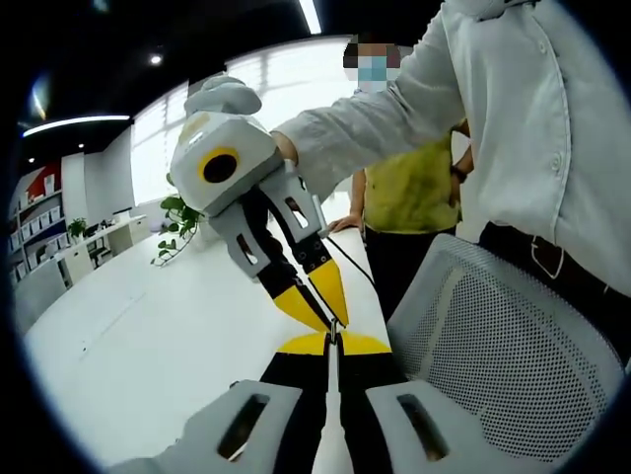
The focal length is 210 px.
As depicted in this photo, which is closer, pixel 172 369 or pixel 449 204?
pixel 172 369

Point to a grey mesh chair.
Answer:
(493, 337)

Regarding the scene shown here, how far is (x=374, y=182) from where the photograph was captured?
67.3 centimetres

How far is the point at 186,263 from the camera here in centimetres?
54.8

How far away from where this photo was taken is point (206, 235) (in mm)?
706

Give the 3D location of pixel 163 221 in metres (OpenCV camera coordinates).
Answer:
(-2.709, -0.313, 2.580)

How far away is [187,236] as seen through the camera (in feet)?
2.16

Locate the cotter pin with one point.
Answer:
[332,330]

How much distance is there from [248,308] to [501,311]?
15.00 inches

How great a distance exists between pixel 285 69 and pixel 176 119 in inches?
71.32

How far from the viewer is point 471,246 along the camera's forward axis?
199 mm

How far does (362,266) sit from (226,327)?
0.33 meters

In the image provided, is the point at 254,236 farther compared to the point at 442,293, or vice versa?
the point at 442,293

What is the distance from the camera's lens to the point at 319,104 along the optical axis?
2.00 meters

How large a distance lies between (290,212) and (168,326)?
35.2 centimetres

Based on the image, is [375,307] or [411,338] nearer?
[411,338]

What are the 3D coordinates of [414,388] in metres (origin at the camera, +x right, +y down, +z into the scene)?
(0.029, 0.050, 0.053)

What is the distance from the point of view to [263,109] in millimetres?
2036

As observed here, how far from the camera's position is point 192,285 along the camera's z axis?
1.380 ft
